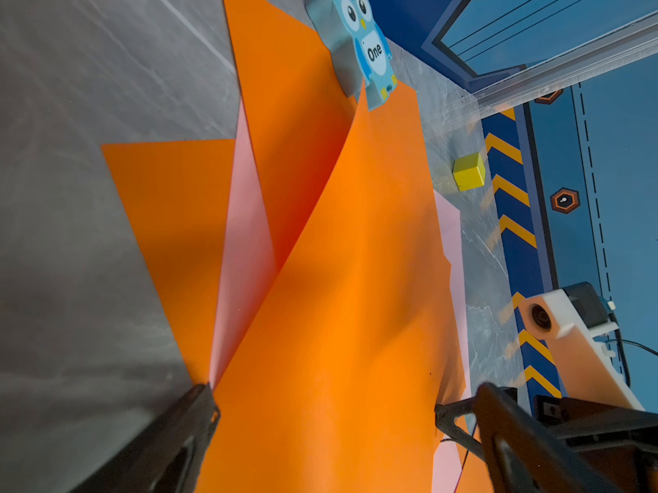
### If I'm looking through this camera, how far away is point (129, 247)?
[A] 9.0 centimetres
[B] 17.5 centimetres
A

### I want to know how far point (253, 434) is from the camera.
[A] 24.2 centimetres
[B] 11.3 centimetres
B

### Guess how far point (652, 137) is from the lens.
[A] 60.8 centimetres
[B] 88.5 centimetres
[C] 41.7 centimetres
C

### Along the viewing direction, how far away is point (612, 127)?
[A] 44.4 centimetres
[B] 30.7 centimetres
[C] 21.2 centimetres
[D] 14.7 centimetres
A

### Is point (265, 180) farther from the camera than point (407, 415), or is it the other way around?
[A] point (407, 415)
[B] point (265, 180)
A

